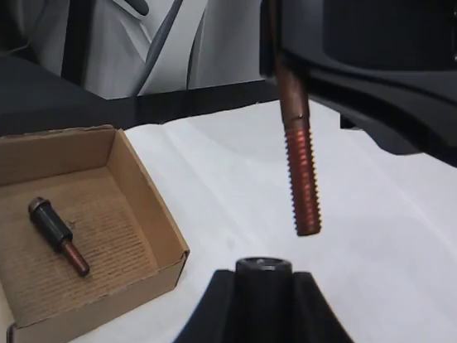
The longest side of the copper bolt at pixel <300, 178> is approximately 2 inches.
The black sleeve at pixel <264, 266> has a depth from the camera of 4 inches.
Relative to the camera, the copper bolt at pixel <300, 178> sits at a depth of 5 inches.
